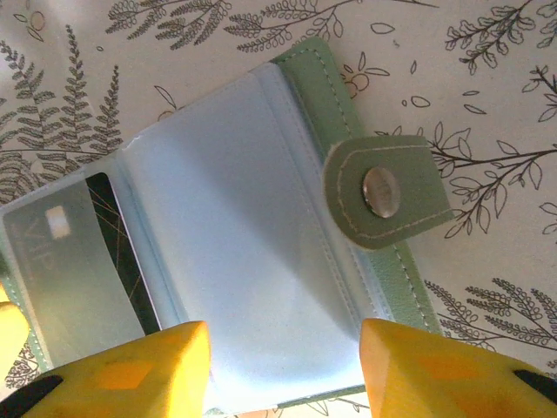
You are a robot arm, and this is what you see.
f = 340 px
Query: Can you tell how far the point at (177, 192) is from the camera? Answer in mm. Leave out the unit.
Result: 112
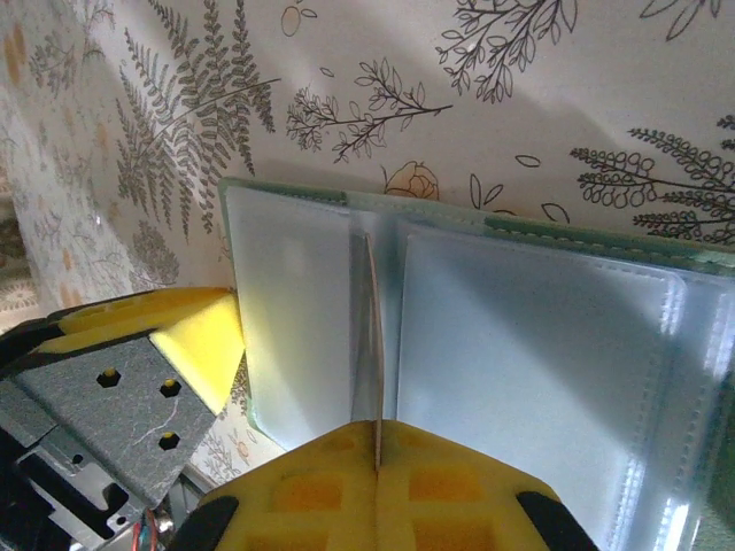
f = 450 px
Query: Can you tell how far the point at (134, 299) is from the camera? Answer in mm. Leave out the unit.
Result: 179
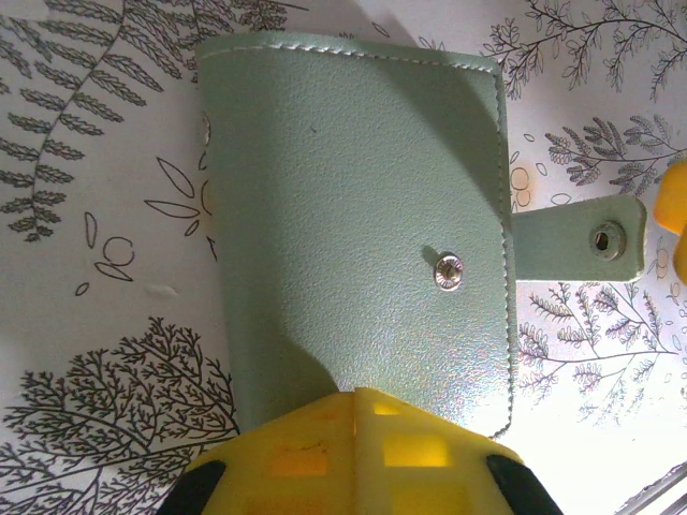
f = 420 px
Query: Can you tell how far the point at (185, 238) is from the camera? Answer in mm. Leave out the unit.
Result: 91
